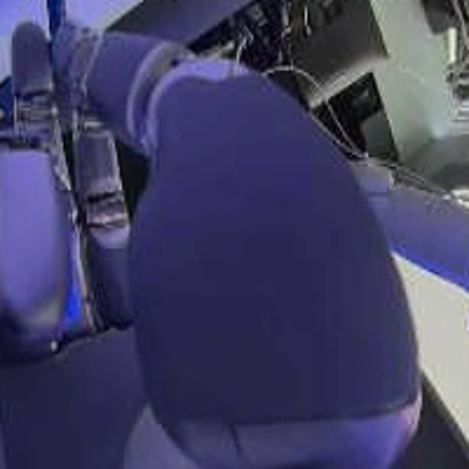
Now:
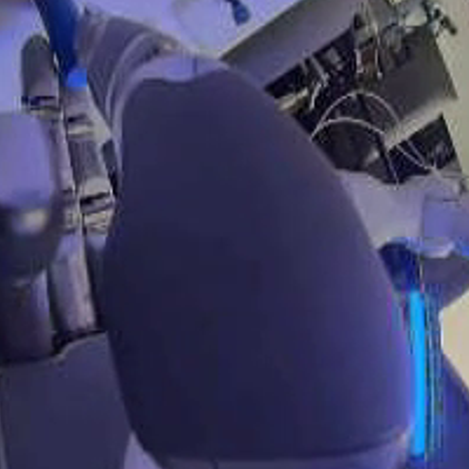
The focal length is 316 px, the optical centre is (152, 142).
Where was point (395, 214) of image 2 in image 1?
hidden
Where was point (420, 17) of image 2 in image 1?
out of view
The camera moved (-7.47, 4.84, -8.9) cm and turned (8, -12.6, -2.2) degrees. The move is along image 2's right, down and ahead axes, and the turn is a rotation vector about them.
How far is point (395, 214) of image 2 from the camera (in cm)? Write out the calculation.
Same point in image 1: hidden, so can't triangulate
Estimated depth ≈ 40.3 cm
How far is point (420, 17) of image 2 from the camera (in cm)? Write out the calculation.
Same point in image 1: out of view, so can't triangulate
Estimated depth ≈ 121.4 cm
